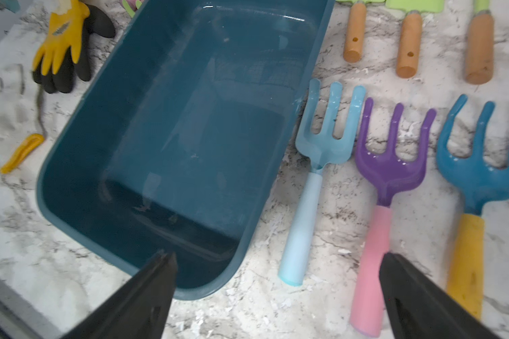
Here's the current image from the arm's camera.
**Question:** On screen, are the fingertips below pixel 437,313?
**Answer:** No

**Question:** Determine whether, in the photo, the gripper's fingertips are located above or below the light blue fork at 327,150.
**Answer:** Below

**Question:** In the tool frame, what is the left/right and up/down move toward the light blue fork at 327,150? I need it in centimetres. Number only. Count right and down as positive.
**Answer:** [6.2, 3.7]

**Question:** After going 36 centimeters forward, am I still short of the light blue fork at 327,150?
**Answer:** No

